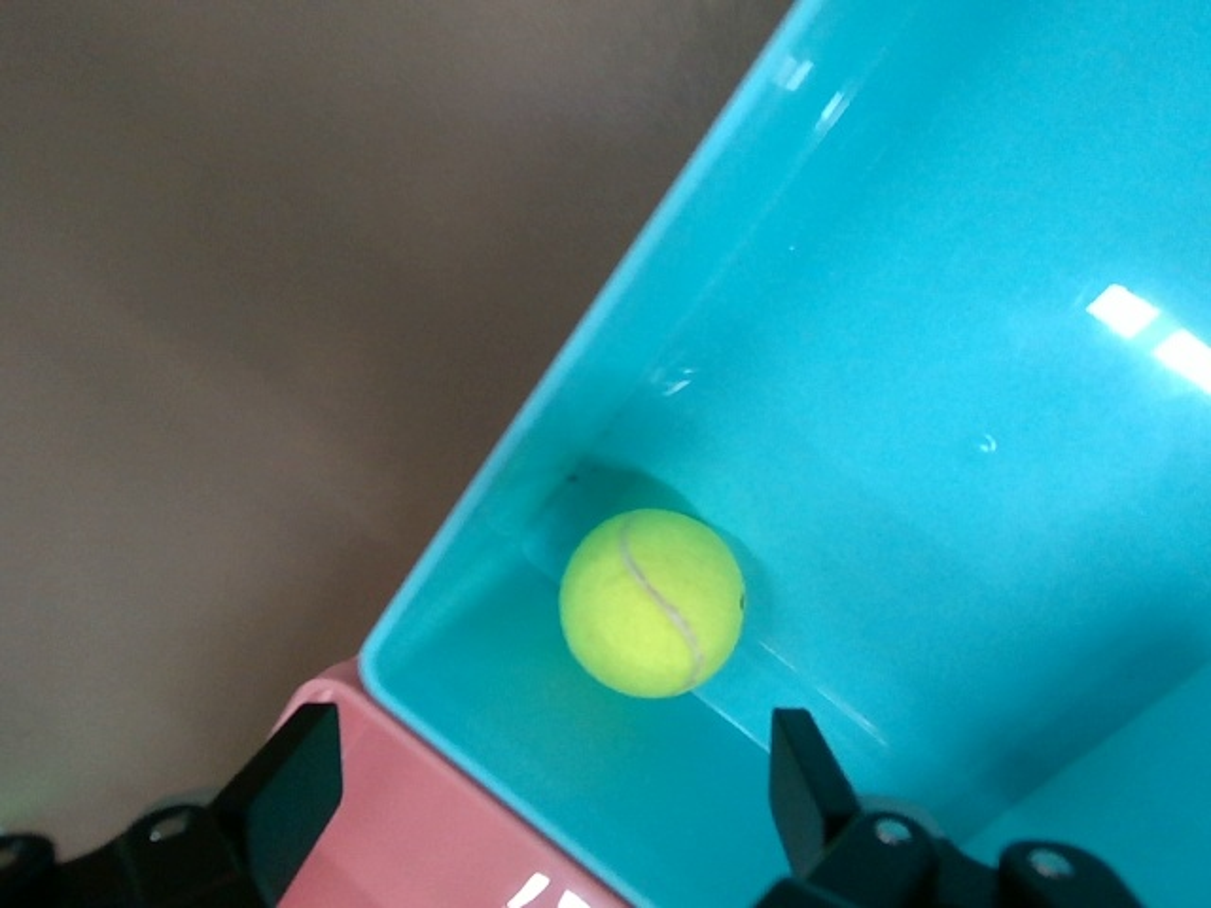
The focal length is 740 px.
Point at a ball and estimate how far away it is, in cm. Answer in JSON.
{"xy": [651, 604], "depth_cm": 25.0}
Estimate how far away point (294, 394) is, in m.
0.324
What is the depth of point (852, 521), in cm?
28.1
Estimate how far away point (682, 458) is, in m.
0.294
